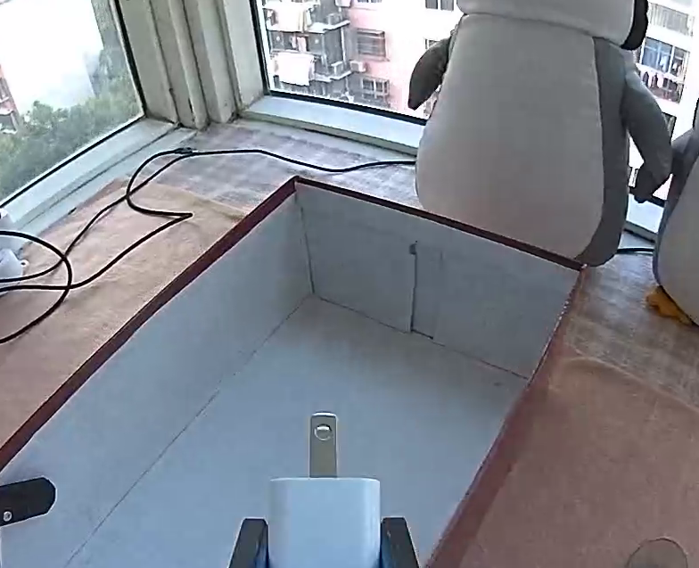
Q: Distance of the point at (63, 178) from the lens, in centimeters? Round it.
A: 58 cm
Q: How far off is the point at (235, 247) from whoever took this picture, in centimeters? Round it.
A: 32 cm
Q: If I'm looking through this camera, how far away is the point at (620, 4), in centimeters? Round it.
A: 31 cm
Q: Farther one, the point at (599, 10) or the point at (527, 559)?
A: the point at (599, 10)
Q: Depth comparison between the point at (514, 506) and the point at (14, 270): which is farther?
A: the point at (14, 270)
Q: The point at (63, 178) and the point at (599, 10): distance, in centimeters? Round it.
A: 56 cm
Q: Any idea how far the point at (14, 270) is from the point at (235, 247), in centimeters? Round it.
A: 30 cm
